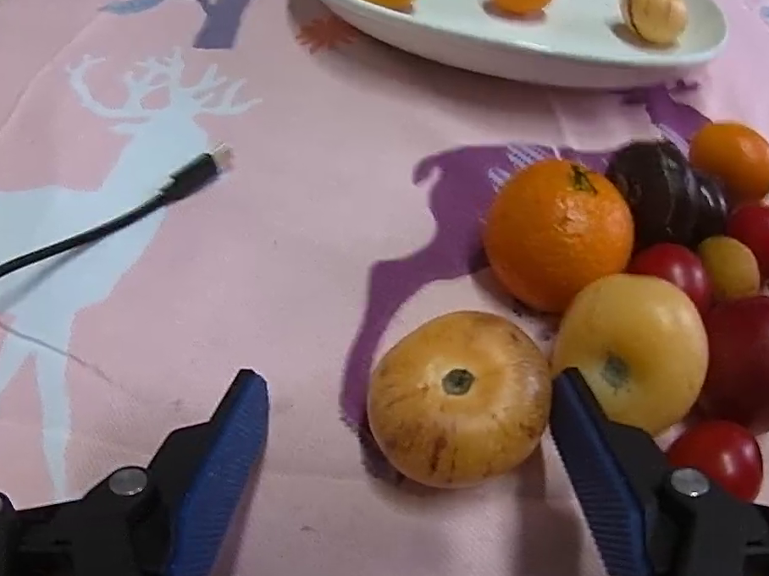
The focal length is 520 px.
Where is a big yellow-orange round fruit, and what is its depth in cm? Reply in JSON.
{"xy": [561, 225], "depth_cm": 13.6}
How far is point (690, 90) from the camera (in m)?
0.245
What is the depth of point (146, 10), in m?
0.268
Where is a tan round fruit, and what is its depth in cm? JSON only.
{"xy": [456, 404], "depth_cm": 10.6}
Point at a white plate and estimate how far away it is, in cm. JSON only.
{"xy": [593, 57], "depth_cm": 18.4}
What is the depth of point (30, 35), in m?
0.244
